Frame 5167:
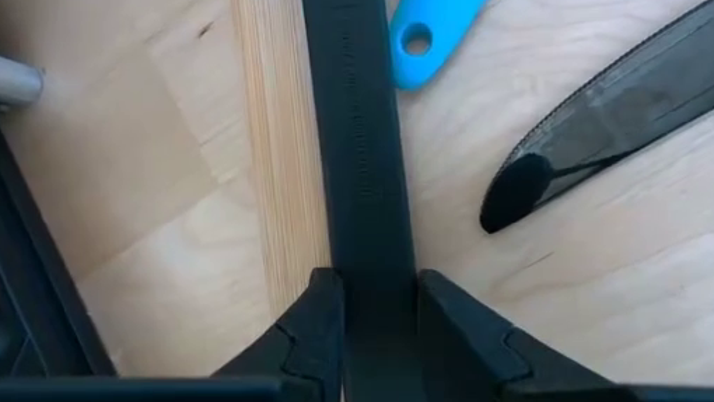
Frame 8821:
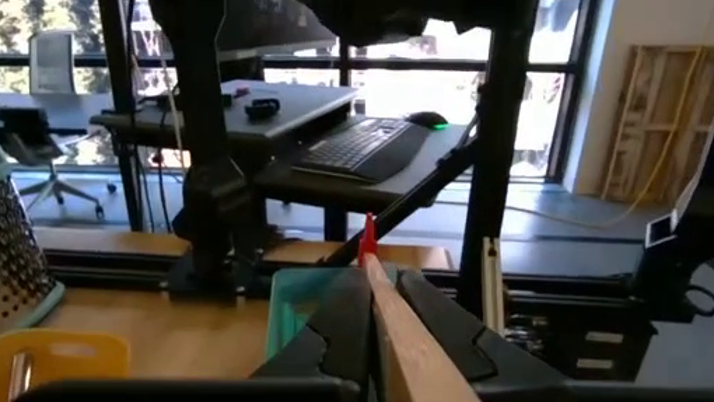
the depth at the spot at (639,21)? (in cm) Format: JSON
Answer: {"answer_cm": 282.3}
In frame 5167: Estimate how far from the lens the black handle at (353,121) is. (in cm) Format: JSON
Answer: {"answer_cm": 9.8}
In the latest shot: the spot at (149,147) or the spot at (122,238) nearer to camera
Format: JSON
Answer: {"answer": "spot at (122,238)"}
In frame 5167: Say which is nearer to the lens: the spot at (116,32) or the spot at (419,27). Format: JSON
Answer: {"answer": "spot at (419,27)"}
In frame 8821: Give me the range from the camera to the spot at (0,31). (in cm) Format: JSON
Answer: {"answer_cm": 303.3}
